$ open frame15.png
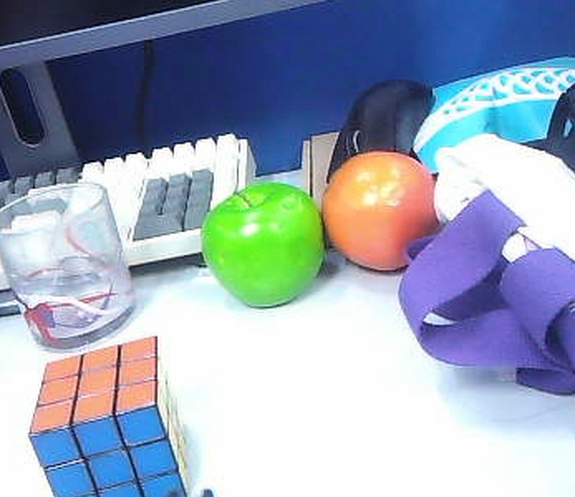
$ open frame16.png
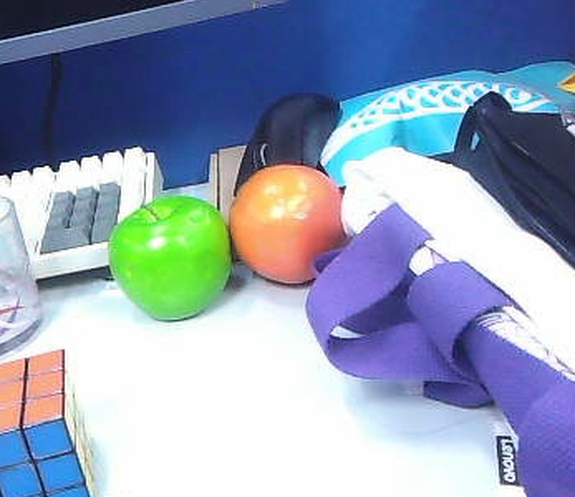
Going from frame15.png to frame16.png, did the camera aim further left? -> no
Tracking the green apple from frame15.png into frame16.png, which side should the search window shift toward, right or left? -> left
